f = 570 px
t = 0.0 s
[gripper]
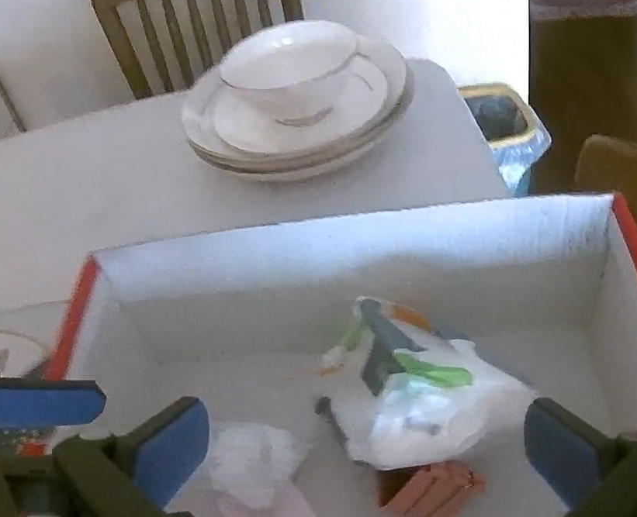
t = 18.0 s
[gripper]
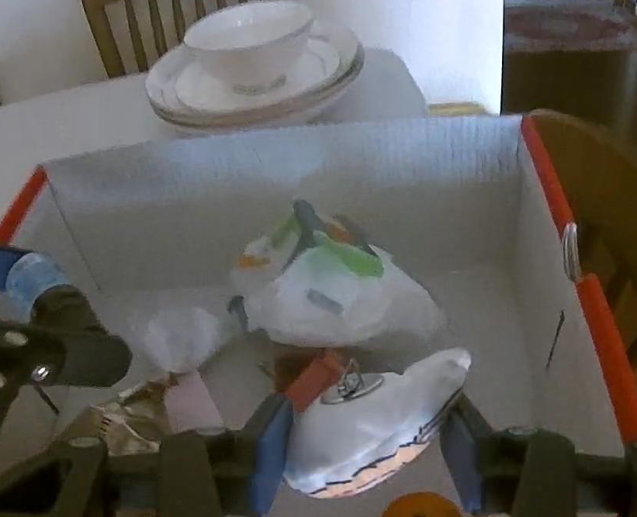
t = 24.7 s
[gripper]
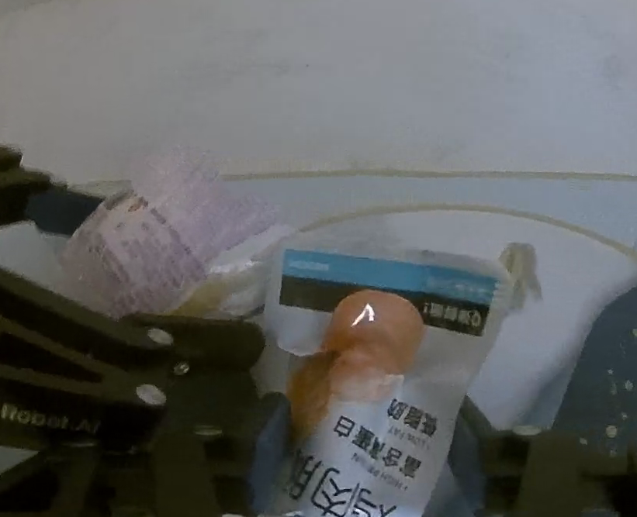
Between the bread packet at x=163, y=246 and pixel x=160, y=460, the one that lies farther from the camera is the bread packet at x=163, y=246.
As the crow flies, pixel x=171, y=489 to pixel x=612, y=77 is 11.7 inches.
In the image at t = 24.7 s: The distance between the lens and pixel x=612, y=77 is 10.8 inches.
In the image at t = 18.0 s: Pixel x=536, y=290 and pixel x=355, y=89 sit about 13.3 inches from each other.
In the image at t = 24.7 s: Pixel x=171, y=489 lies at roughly 3.0 inches from the camera.
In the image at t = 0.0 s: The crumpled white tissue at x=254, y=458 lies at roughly 10.9 inches from the camera.
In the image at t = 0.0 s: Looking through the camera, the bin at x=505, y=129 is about 50.8 inches away.
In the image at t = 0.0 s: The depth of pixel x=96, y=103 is 53.4 inches.
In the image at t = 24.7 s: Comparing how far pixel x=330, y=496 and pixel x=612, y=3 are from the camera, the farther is pixel x=612, y=3.
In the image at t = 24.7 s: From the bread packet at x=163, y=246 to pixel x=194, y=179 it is 1.3 inches.
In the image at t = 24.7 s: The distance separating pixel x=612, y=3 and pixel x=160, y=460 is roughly 15.5 inches.
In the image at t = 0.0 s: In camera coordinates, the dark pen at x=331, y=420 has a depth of 11.8 inches.
